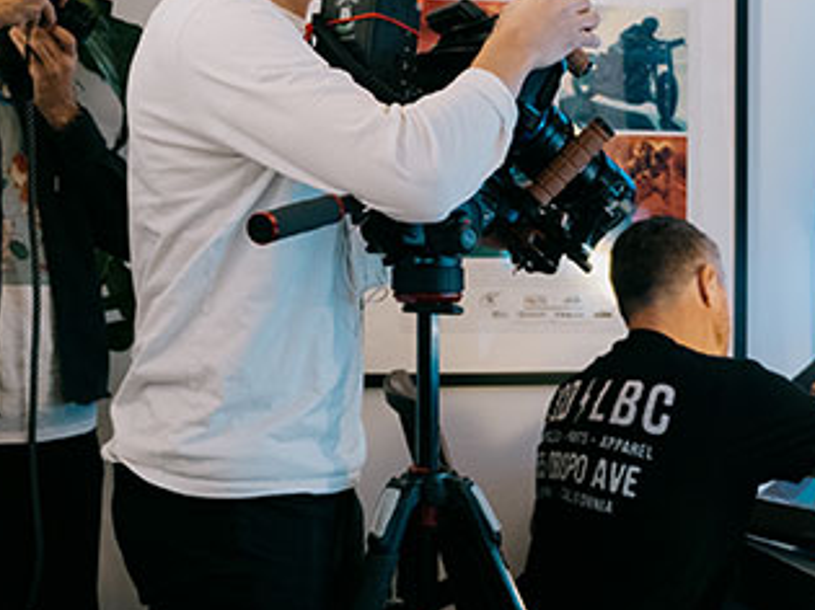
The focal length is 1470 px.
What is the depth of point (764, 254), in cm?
286.6
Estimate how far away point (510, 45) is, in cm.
156.5
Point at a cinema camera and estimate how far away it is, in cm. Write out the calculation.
Pixel: (513, 200)
Edges: (322, 9), (586, 267)
Size in the image = √((586 − 322)² + (267 − 9)²) = 369 px
True size ≈ 41.3 cm
Depth = focal length × true size / size in the image = 1470 × 41.3 / 369 = 164.5 cm
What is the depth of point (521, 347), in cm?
274.0
